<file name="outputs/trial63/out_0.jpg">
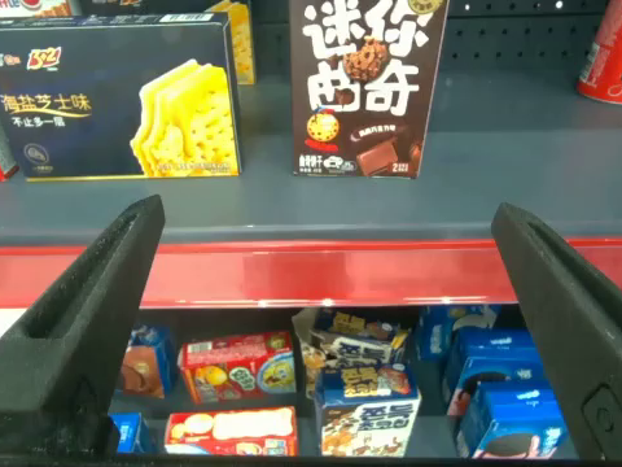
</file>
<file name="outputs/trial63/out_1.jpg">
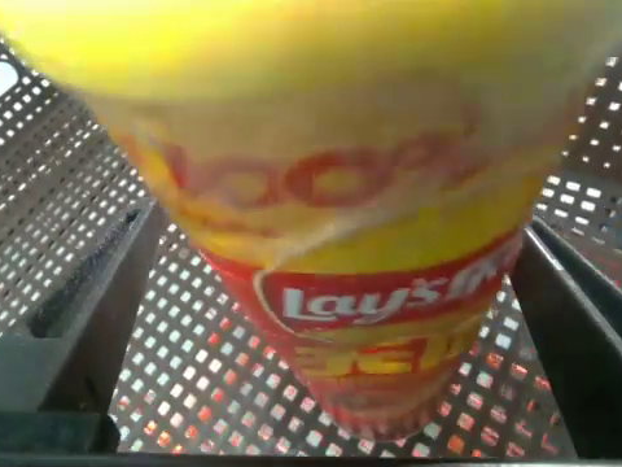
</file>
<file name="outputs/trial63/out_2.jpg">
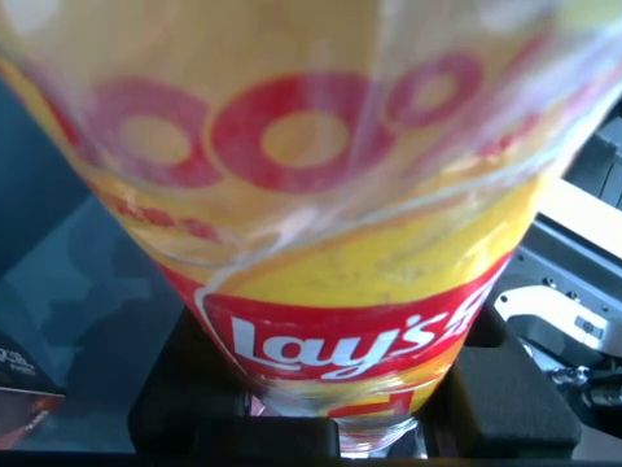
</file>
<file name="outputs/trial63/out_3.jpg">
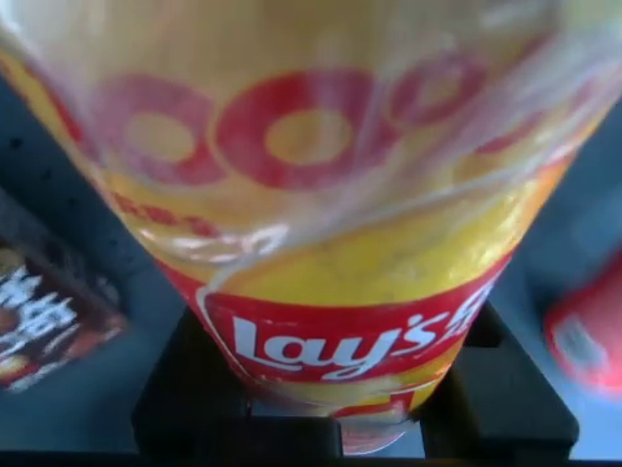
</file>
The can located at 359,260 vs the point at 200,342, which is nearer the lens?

I'd say the can located at 359,260.

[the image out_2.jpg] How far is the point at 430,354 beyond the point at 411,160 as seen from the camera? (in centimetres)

The gap is 2.4 cm.

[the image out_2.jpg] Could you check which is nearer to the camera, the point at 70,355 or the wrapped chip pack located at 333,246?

Should be the wrapped chip pack located at 333,246.

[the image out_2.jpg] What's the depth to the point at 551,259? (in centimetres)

Depth: 40.4 cm.

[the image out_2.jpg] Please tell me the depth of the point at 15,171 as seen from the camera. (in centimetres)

Close to 25.1 cm.

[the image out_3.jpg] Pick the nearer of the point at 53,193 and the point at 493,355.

The point at 493,355 is nearer the lens.

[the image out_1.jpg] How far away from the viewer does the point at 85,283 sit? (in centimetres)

Roughly 8.9 cm from the viewpoint.

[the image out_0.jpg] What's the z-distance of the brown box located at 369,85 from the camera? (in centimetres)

Around 26.3 cm.

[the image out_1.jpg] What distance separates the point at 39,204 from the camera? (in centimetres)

Maybe 31.2 cm.

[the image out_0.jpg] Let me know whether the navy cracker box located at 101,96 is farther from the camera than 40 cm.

no

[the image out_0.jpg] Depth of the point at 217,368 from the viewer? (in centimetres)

About 52.1 cm from the camera.

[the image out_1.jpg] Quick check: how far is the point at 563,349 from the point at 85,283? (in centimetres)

It's about 10.5 cm.

